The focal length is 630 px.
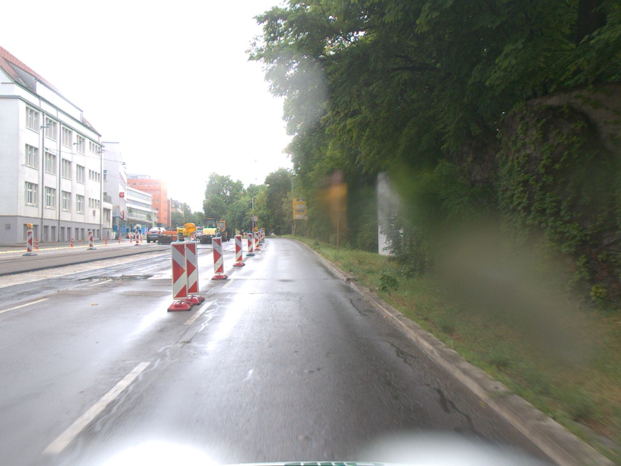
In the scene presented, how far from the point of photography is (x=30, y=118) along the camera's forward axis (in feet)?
214

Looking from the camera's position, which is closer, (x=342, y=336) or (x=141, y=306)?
(x=342, y=336)

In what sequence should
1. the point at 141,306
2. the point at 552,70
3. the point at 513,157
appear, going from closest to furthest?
the point at 552,70, the point at 141,306, the point at 513,157

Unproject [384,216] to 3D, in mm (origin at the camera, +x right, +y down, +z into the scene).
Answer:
(3893, -798, 32941)

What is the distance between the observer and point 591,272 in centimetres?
1171

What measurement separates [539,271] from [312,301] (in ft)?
15.3

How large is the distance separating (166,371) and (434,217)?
436 inches

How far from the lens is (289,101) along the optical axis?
1705 centimetres

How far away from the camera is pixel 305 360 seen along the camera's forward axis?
755 cm

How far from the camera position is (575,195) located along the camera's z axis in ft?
39.2

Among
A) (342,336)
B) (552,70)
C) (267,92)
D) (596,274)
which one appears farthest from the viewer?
(267,92)

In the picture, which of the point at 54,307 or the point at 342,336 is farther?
the point at 54,307

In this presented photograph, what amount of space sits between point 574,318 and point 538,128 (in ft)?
14.7

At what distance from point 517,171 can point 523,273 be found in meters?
2.04

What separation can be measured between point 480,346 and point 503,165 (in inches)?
295

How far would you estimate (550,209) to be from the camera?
1223 centimetres

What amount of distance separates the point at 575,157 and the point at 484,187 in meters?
3.71

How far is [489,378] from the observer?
623 centimetres

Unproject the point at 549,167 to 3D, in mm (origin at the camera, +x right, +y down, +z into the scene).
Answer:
(4719, -1223, 12422)

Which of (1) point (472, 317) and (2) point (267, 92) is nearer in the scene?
(1) point (472, 317)

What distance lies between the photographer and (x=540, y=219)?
41.1 feet

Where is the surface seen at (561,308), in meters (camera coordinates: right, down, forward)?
(4.37, 1.25, 10.99)

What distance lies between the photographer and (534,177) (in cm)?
1266
